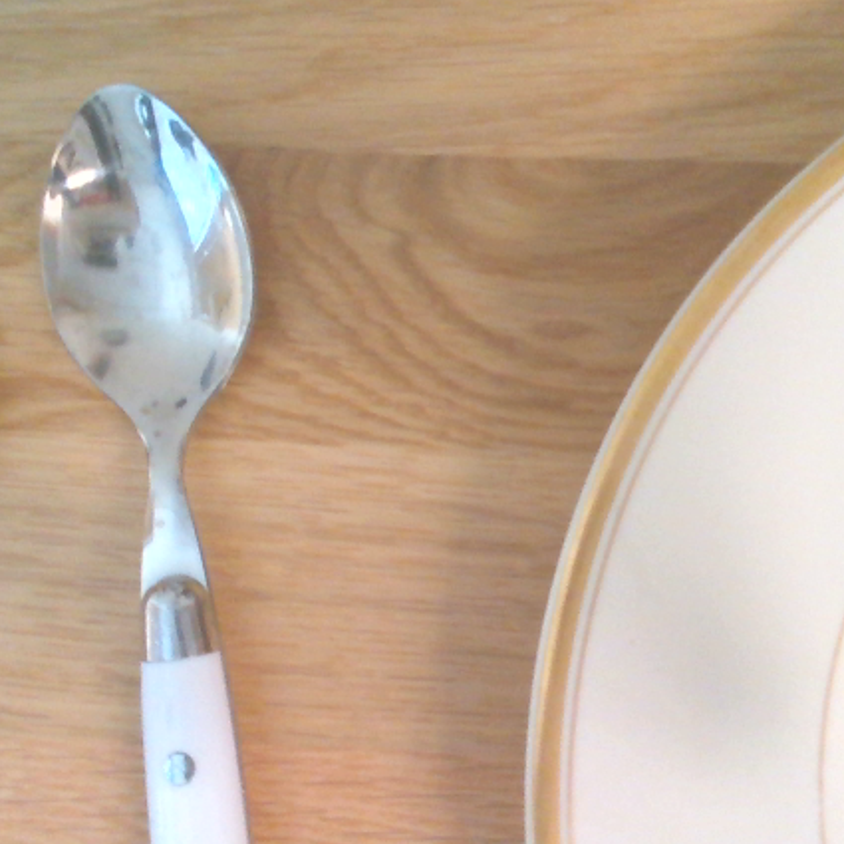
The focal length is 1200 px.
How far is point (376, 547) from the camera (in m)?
0.201
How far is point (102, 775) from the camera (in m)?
0.200
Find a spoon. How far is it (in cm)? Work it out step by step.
Location: (143, 235)
Endpoints: (147, 94), (147, 805)
Size in the image = 805 - 94 = 711 px
True size ≈ 11.1 cm
Distance from the camera = focal length × true size / size in the image = 1200 × 11.1 / 711 = 18.7 cm
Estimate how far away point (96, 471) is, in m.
0.204
